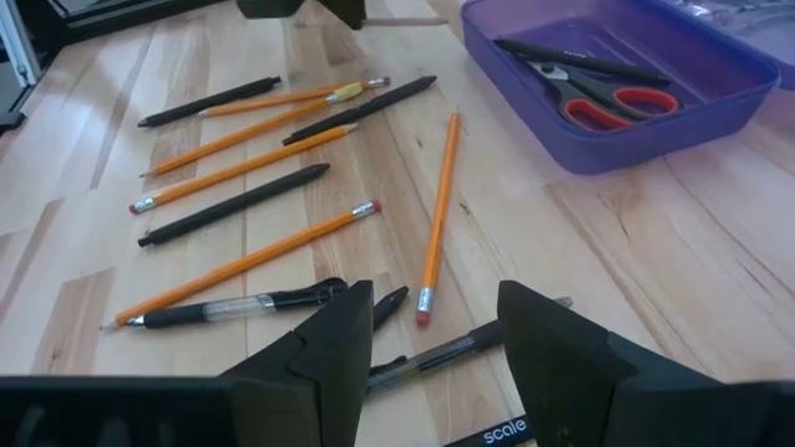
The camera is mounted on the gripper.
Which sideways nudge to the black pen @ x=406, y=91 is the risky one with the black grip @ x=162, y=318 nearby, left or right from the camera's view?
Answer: left
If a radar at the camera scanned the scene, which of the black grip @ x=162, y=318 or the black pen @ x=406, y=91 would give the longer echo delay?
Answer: the black pen
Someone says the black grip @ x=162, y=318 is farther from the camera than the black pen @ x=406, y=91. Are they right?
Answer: no
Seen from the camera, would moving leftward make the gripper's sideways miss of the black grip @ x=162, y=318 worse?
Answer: no
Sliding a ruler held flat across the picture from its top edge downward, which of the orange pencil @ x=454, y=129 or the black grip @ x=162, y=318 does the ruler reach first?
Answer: the orange pencil
